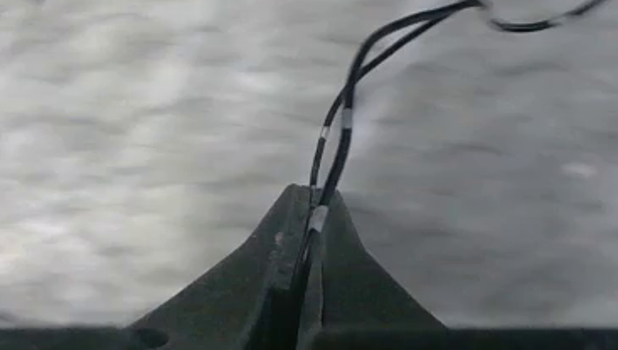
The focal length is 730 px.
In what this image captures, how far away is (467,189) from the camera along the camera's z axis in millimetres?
161

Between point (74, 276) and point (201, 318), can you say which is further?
point (74, 276)

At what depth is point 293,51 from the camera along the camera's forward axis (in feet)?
0.49

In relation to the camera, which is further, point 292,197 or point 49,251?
point 49,251

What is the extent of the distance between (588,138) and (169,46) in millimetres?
93

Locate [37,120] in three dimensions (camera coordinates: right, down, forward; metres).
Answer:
(-0.056, -0.012, 0.153)

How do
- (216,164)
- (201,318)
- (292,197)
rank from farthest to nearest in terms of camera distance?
(216,164) → (292,197) → (201,318)

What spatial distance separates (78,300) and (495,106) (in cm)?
10.0

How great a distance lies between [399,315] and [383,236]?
0.08 meters

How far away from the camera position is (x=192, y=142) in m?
0.16

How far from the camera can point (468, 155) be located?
0.16 meters

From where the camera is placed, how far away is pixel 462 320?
0.17 meters

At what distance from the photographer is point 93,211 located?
0.16 meters

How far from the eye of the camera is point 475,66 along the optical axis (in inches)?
6.02

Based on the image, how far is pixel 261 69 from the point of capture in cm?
15.2

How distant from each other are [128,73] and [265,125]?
0.03 meters

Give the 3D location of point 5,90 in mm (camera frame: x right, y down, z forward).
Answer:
(-62, -18, 151)

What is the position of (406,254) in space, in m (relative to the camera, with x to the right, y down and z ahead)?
(0.022, 0.018, 0.165)

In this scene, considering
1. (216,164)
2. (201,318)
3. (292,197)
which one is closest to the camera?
(201,318)

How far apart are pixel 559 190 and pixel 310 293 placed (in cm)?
9.1

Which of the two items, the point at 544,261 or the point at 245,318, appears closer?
the point at 245,318

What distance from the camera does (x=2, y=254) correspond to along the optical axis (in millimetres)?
161
